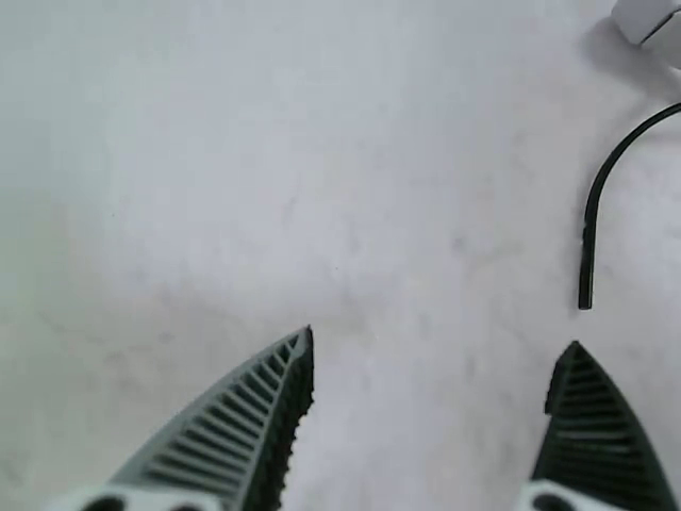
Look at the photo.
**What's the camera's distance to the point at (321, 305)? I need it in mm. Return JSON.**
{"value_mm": 188}

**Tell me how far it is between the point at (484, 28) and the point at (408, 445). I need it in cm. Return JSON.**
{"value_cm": 18.1}

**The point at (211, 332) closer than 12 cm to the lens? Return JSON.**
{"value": false}

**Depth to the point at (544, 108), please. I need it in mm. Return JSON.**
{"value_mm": 206}

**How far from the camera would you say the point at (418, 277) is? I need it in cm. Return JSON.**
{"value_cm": 18.9}

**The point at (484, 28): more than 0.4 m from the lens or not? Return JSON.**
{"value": false}

